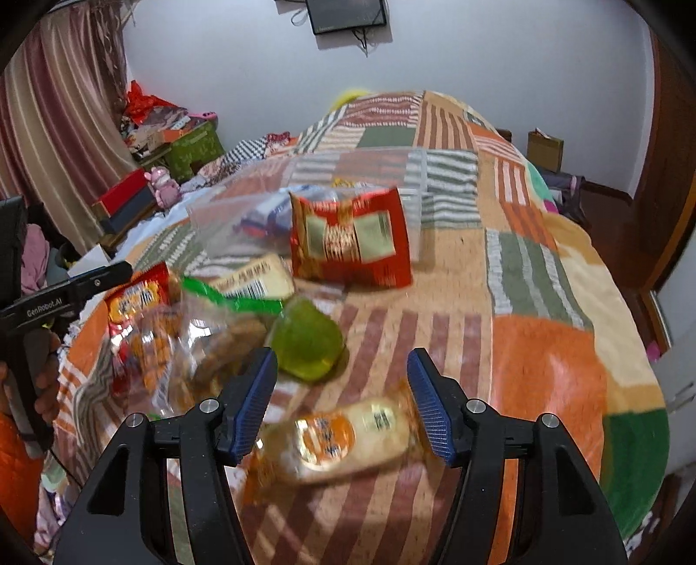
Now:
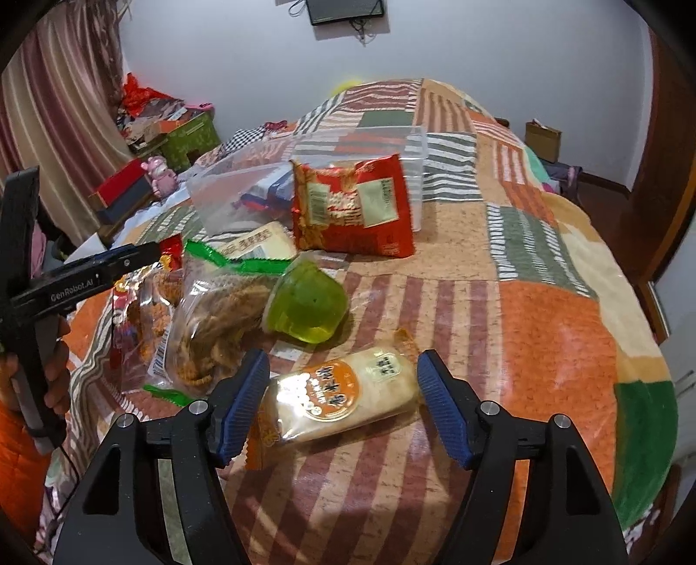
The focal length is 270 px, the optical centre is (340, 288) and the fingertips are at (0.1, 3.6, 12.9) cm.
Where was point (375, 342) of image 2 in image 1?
[368, 380]
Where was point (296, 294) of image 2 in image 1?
[293, 332]
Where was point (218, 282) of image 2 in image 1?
[215, 320]
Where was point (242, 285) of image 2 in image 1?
[239, 323]
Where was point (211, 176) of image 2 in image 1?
[210, 200]
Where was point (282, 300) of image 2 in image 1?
[279, 338]
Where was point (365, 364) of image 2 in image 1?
[361, 417]
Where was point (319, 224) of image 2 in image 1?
[317, 258]
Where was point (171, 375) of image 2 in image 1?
[173, 408]
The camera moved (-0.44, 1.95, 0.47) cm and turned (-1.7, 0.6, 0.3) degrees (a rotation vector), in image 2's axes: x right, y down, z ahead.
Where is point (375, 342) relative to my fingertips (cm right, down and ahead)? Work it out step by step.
In image 1: (368, 380)
Lens distortion: too large to triangulate
Depth ≈ 16.4 cm
Right of the camera = (x - centre x) × depth / focal length = (375 - 340) × 16.4 / 270 = 2.1 cm
Down from the camera = (y - centre y) × depth / focal length = (342 - 288) × 16.4 / 270 = 3.3 cm
From the fingertips = (right, down, depth) - fingertips = (2.1, 3.3, 16.4) - (0.1, 3.6, 12.9) = (2.0, -0.3, 3.5) cm
Between the fingers? no
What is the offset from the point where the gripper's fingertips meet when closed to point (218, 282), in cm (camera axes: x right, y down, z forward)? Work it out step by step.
In image 1: (215, 320)
Lens distortion: too large to triangulate
Depth ≈ 14.2 cm
Right of the camera ≈ -6.9 cm
Down from the camera ≈ -0.4 cm
From the fingertips = (right, down, depth) - fingertips = (-6.9, -0.4, 14.2) - (0.1, 3.6, 12.9) = (-7.0, -4.0, 1.3) cm
Between the fingers? no
